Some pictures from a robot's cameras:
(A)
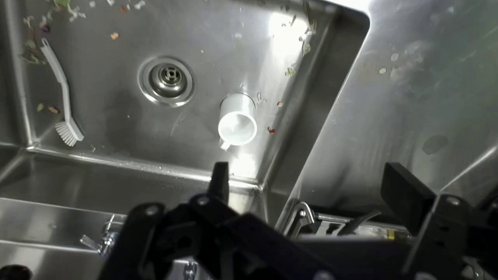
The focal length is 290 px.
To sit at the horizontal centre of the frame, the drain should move right.
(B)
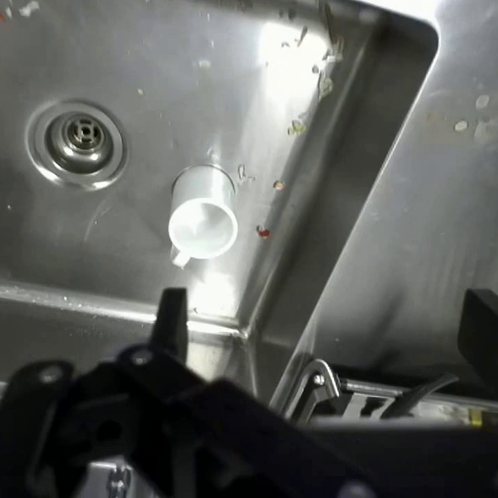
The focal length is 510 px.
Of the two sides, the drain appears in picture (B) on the left.
